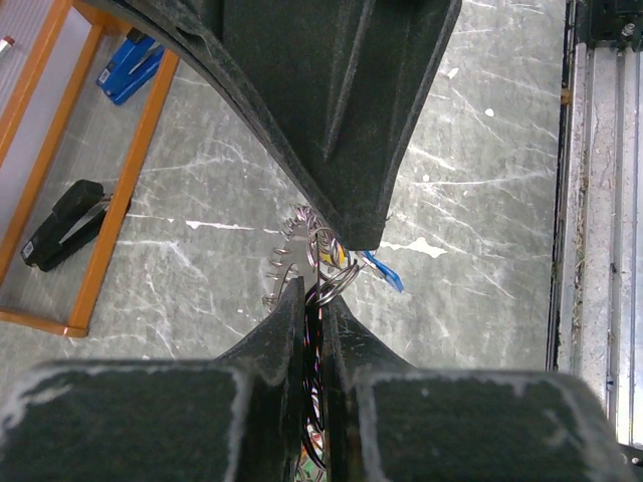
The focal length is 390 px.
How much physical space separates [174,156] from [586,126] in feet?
1.677

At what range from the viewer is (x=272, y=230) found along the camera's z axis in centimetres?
48.1

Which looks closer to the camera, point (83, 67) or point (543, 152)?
point (543, 152)

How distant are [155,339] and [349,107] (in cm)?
45.8

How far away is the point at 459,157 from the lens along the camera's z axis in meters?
0.446

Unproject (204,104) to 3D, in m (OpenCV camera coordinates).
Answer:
(-0.168, -0.201, 0.567)

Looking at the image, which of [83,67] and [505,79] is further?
[83,67]

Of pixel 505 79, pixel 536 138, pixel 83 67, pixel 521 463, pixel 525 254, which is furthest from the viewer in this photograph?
pixel 83 67

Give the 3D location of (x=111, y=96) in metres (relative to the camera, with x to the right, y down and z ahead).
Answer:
(-0.319, -0.224, 0.594)

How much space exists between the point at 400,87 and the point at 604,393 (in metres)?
0.380

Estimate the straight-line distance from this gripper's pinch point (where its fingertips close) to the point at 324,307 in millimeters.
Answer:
28

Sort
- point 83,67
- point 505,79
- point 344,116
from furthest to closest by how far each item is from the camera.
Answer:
point 83,67, point 505,79, point 344,116

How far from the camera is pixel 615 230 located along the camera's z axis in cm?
38.4

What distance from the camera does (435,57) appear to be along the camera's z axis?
10.1 cm

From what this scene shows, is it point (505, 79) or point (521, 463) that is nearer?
point (521, 463)

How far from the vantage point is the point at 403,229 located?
1.443ft

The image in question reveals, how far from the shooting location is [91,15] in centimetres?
62.5

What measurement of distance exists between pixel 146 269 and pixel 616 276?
531 millimetres

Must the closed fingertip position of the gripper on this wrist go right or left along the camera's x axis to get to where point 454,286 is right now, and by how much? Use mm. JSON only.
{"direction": "right", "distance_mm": 138}

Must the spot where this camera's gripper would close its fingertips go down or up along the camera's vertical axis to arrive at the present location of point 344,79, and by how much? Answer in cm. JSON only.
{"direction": "up", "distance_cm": 6.1}

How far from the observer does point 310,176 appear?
0.111 meters

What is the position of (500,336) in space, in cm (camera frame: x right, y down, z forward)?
(17.7, 9.2, 38.4)

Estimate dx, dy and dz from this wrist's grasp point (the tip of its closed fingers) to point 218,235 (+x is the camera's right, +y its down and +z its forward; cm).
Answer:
(-13.1, -2.9, 35.0)

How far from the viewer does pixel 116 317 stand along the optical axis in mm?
504

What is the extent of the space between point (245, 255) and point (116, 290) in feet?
0.617

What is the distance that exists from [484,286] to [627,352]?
5.22 inches

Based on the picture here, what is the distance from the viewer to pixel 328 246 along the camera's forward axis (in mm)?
153
